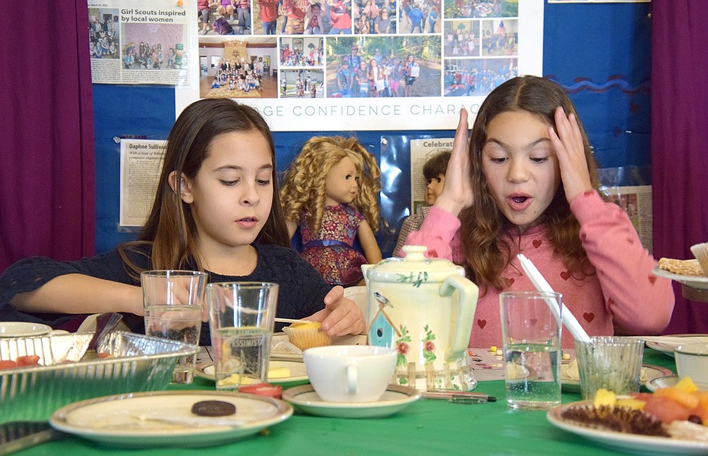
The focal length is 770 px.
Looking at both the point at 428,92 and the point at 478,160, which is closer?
the point at 478,160

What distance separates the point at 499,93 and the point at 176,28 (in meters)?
1.10

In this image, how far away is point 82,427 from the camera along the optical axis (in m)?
0.65

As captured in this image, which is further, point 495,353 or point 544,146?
point 544,146

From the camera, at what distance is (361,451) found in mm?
663

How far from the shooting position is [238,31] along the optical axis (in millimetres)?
2338

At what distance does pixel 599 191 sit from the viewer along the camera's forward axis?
170 cm

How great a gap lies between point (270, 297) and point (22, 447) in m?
0.31

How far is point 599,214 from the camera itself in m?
1.53

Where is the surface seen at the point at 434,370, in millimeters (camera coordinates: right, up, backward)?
(95, -169, -915)

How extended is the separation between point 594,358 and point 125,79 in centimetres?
186

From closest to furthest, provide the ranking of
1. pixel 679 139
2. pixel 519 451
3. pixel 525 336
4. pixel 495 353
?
pixel 519 451 → pixel 525 336 → pixel 495 353 → pixel 679 139

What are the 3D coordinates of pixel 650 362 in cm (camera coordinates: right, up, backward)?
(44, -20, -115)

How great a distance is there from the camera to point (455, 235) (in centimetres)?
181

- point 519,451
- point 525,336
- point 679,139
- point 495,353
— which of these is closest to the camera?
point 519,451

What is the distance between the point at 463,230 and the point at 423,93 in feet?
2.32

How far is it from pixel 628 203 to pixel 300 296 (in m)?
1.15

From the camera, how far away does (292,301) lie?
179 centimetres

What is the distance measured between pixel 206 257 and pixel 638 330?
94 cm

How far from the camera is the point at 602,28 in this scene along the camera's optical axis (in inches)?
93.7

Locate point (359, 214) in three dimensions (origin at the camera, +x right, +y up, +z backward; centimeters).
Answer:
(2, 4, -238)

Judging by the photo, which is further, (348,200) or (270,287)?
(348,200)

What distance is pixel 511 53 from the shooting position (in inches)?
93.2
